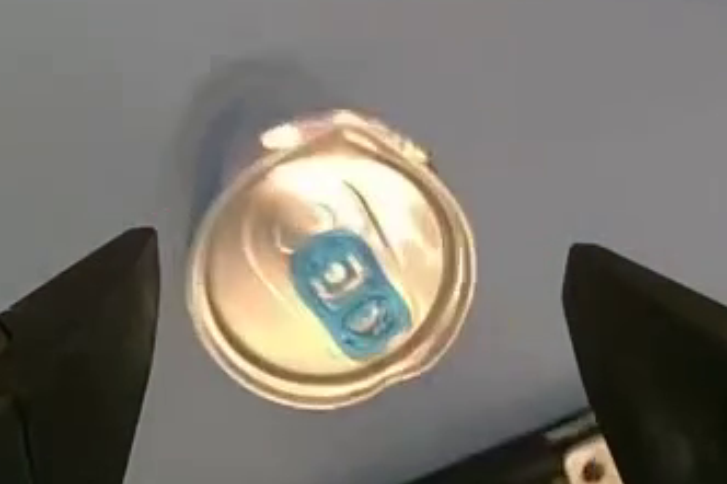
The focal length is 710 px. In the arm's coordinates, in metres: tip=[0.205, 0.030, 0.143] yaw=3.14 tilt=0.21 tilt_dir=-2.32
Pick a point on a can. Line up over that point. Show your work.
Can: pixel (329, 285)
Where the gripper would land: (359, 251)
Gap right in the picture ≈ -0.005 m
Gap up in the picture ≈ -0.006 m
Picture right, in the arm's axes = (cos(yaw), sin(yaw)) = (cos(3.14), sin(3.14)) = (-1.000, 0.002)
Picture up, in the arm's axes = (-sin(yaw), cos(yaw)) = (-0.002, -1.000)
Move = gap right * picture right + gap up * picture up = -0.005 * (-1.000, 0.002) + (-0.006) * (-0.002, -1.000) = (0.005, 0.006) m
New position = tip + move = (0.205, 0.030) + (0.005, 0.006) = (0.210, 0.036) m
Distance to move = sqrt(0.005^2 + 0.006^2) = 0.008 m
Lined up already (within 0.02 m)? 0.008 < 0.02, so yes
